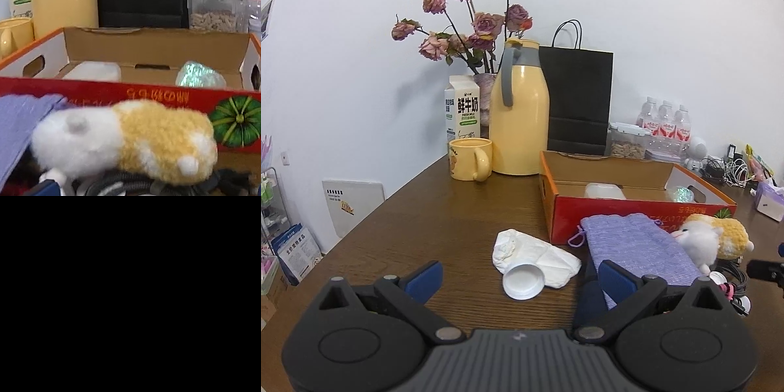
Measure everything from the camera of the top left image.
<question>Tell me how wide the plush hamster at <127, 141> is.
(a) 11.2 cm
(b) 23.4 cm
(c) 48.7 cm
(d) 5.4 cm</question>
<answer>(d) 5.4 cm</answer>
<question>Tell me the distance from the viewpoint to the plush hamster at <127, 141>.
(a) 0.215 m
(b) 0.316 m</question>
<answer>(a) 0.215 m</answer>
